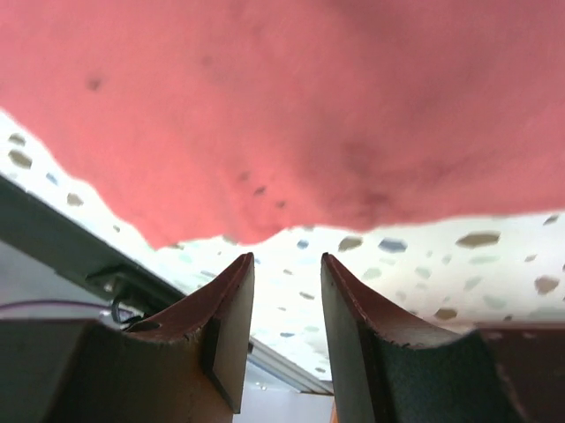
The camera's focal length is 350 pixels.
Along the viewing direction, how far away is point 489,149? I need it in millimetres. Close to 140 mm.
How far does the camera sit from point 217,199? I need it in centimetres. Point 217,199 sits about 20.9 cm away.
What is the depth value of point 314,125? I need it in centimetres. 15.0 cm or so.
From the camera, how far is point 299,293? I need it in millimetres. Depth: 290 mm.
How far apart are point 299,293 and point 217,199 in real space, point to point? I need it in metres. Roughly 0.121 m.
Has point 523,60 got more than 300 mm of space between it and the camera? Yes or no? No.
